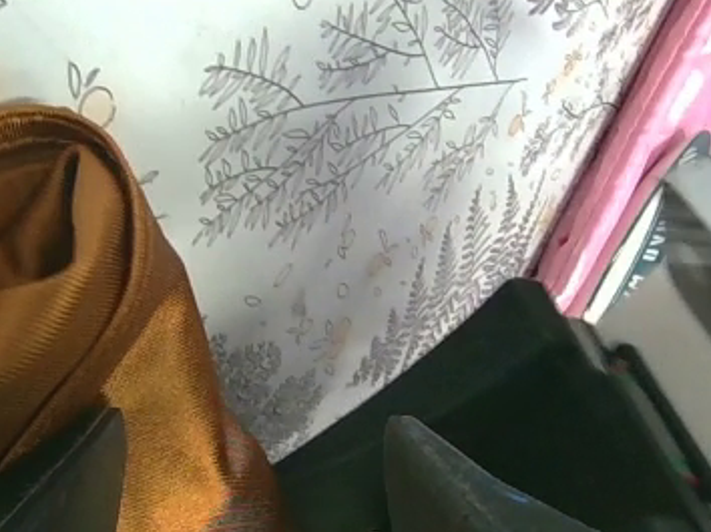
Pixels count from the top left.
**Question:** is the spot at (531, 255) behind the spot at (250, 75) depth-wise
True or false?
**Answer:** True

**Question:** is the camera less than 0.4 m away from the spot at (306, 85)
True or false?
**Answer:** True

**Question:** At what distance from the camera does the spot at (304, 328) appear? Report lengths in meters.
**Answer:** 0.233

